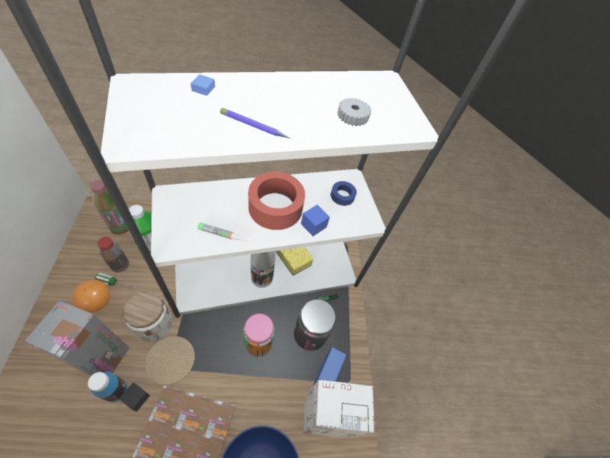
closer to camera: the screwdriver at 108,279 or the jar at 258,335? jar
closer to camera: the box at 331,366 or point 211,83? point 211,83
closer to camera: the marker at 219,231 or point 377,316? marker at 219,231
